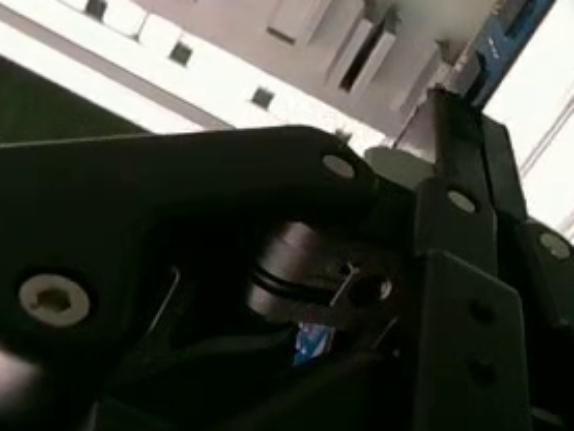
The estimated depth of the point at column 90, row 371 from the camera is 7.3 cm.
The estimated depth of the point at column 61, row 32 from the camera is 37.3 cm.
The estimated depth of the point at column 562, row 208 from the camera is 38.1 cm.
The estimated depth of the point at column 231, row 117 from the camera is 38.2 cm.
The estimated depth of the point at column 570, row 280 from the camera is 11.8 cm.
